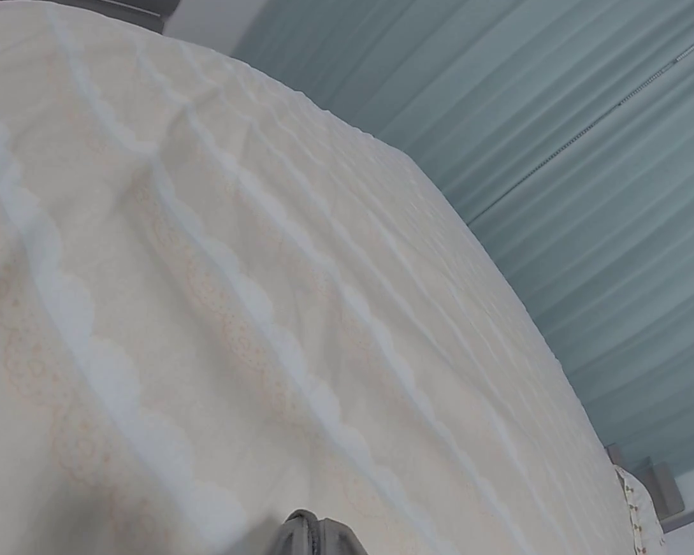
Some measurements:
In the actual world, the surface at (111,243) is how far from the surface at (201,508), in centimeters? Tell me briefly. The vector from the surface at (111,243) to the surface at (201,508) has a length of 10.7cm.
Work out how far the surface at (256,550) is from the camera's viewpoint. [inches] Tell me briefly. In this image, the depth of the surface at (256,550) is roughly 3.2in.
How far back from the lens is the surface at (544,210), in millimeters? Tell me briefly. The camera is separated from the surface at (544,210) by 1240mm.
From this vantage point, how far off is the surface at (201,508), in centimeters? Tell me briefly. Measured from the camera, the surface at (201,508) is 7.9cm away.
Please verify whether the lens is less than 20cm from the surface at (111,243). yep
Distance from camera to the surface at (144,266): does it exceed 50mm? yep
